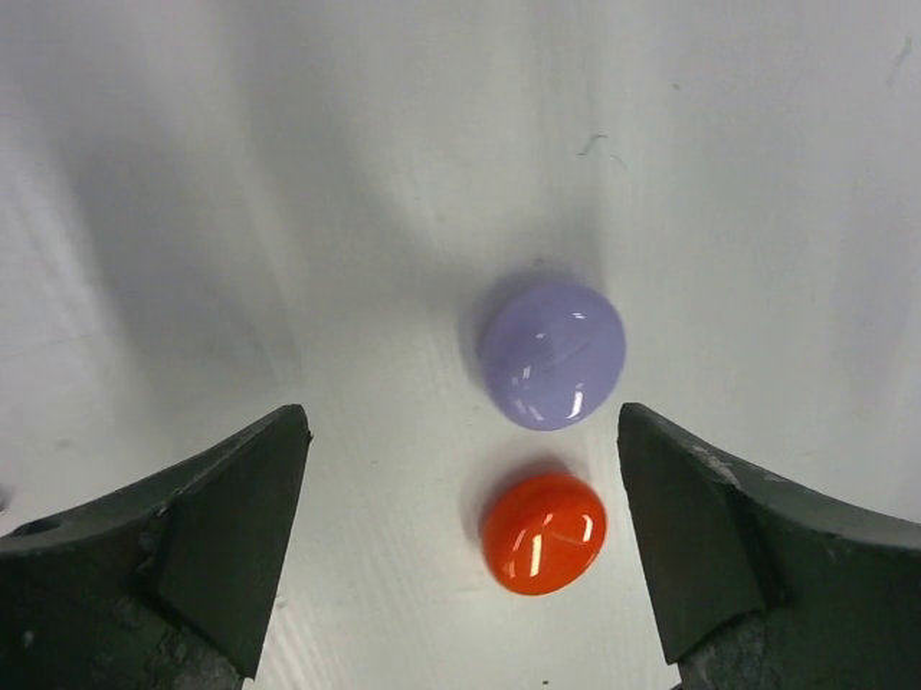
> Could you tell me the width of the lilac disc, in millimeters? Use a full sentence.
Measured across, the lilac disc comes to 49 mm.
